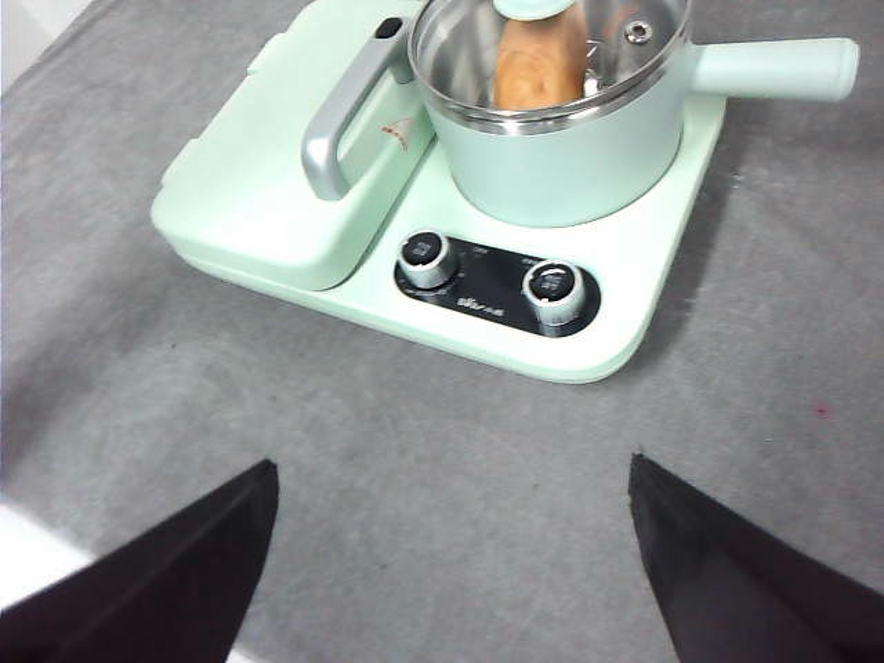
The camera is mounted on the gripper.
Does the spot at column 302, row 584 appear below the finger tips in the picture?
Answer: Yes.
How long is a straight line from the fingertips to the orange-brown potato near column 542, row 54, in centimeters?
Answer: 29.2 centimeters.
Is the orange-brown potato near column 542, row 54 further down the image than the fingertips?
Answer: No.
